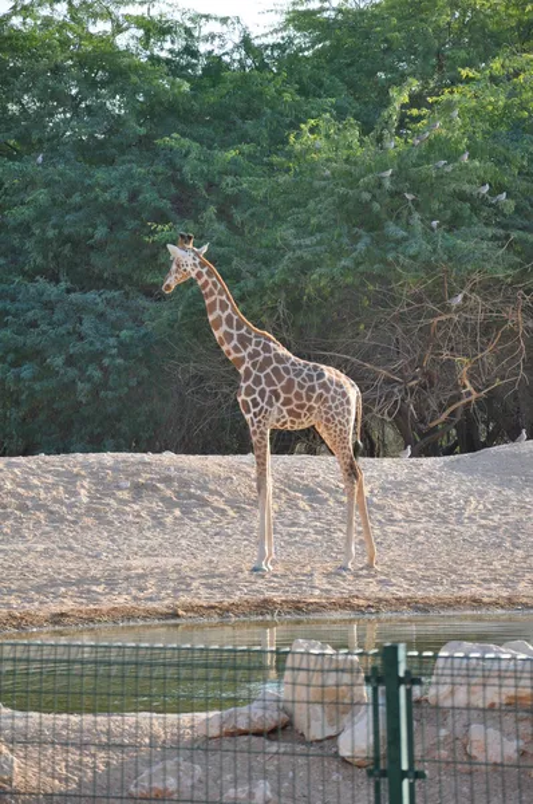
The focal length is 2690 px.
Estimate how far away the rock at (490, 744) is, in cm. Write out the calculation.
Edges: (467, 734), (521, 752)
Real size ≈ 24.4 cm
Apparent size = sqrt((521 - 467)^2 + (752 - 734)^2) = 57 px
Depth = focal length * real size / apparent size = 2690 * 24.4 / 57 = 1151.5 cm
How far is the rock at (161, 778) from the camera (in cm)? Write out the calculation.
Edges: (129, 788), (202, 773)
Real size ≈ 30.9 cm
Apparent size = sqrt((202 - 129)^2 + (788 - 773)^2) = 75 px
Depth = focal length * real size / apparent size = 2690 * 30.9 / 75 = 1108.3 cm
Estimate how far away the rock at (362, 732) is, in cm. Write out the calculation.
Edges: (380, 689), (381, 759)
Real size ≈ 30.5 cm
Apparent size = sqrt((381 - 380)^2 + (759 - 689)^2) = 70 px
Depth = focal length * real size / apparent size = 2690 * 30.5 / 70 = 1172.1 cm
